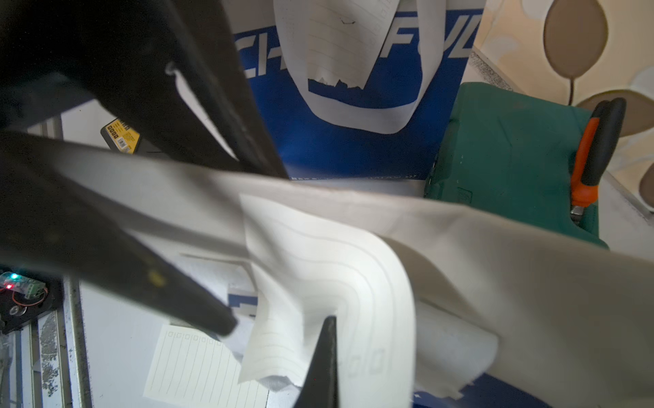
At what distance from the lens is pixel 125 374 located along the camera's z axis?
10.55 inches

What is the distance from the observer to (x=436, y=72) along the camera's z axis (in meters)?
0.18

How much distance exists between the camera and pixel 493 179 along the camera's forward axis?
26.7 centimetres

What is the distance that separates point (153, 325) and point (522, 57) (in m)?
0.66

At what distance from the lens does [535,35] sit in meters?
0.35

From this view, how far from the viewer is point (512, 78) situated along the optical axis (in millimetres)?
408

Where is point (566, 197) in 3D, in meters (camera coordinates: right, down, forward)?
(0.261, -0.002, 0.255)

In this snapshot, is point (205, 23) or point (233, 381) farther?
point (233, 381)

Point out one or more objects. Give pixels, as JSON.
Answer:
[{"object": "curled receipt", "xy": [319, 268]}]

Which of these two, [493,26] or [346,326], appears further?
[493,26]

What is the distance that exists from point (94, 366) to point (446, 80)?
475mm

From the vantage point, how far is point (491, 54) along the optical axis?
0.42m

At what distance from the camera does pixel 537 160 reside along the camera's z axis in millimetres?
273

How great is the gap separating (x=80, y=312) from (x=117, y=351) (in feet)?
0.24

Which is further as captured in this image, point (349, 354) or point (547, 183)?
point (547, 183)

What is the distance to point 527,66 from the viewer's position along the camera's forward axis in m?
0.38

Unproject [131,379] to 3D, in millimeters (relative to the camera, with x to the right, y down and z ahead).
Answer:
(-234, 195, 266)

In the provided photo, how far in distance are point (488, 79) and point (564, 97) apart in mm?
110
